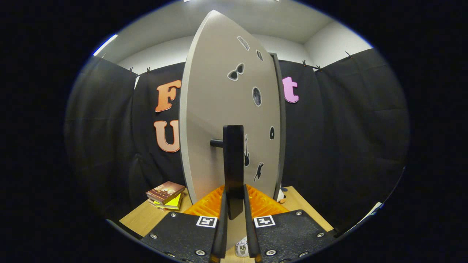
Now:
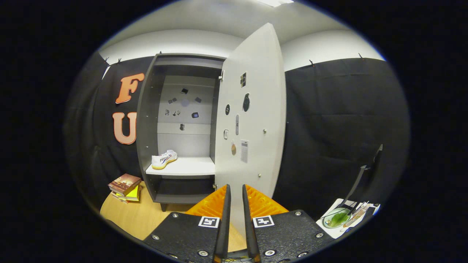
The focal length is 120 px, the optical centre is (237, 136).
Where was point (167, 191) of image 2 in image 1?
hidden
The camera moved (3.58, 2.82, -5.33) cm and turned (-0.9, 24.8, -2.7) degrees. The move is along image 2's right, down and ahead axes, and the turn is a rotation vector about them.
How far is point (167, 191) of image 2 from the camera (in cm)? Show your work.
In image 1: hidden, so can't triangulate
Estimated depth ≈ 50.2 cm
